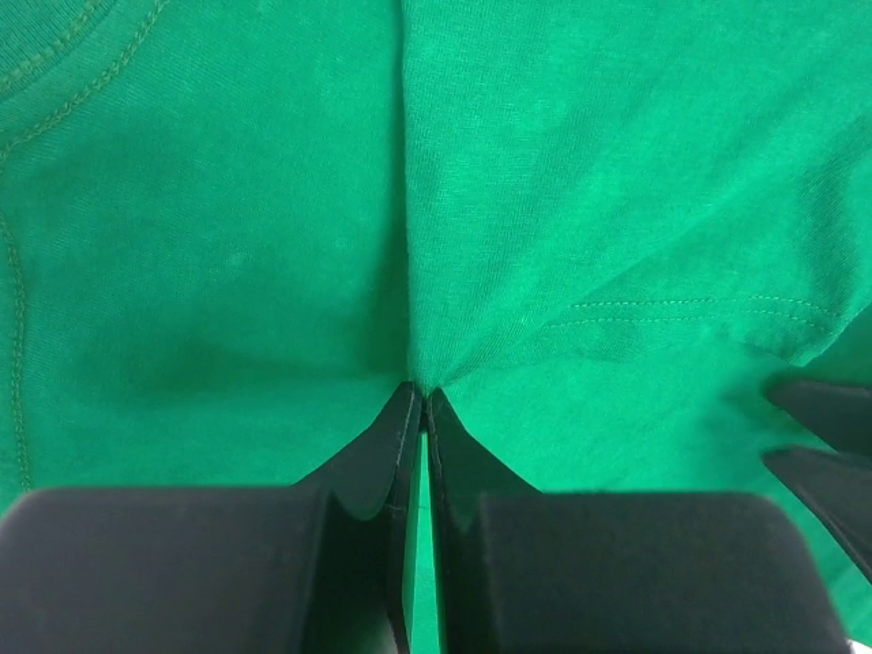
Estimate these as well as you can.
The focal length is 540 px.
**How far to go forward till I'm level with the green cloth at [586, 217] in cm?**
3.5 cm more.

**Is the green cloth at [586, 217] within 4 cm of the gripper's line of approach? True or false?**
false

